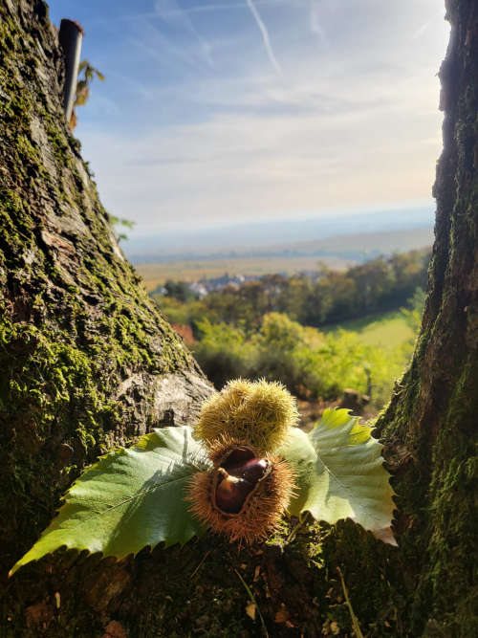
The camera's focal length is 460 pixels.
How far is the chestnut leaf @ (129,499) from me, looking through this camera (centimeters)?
Roughly 27.9 cm
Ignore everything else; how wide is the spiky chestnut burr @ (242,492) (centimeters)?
Roughly 6.0 cm
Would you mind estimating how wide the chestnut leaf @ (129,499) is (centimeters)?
Roughly 6.1 cm
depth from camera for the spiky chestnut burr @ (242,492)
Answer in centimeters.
Roughly 26.6 cm
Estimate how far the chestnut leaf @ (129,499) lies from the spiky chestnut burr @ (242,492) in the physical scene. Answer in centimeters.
Roughly 7.0 cm
